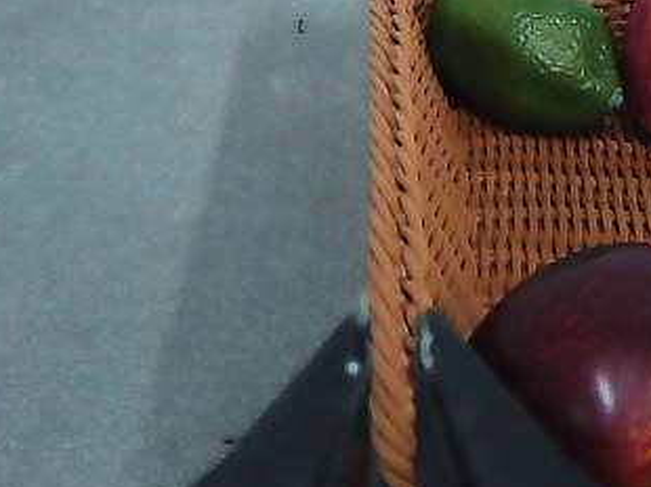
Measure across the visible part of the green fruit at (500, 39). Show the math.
Real span ≈ 8.1 cm
Endpoints: (434, 6), (620, 99)
Span in pixels = sqrt((620 - 434)^2 + (99 - 6)^2) = 208 px
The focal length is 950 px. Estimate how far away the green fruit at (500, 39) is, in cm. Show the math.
Distance from the camera = focal length * real span / span in pixels = 950 * 8.1 / 208 = 37.0 cm
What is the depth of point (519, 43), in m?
0.352
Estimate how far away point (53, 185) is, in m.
0.353
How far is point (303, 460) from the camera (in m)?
0.088
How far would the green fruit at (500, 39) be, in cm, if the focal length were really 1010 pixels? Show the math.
Distance from the camera = focal length * real span / span in pixels = 1010 * 8.1 / 208 = 39.3 cm
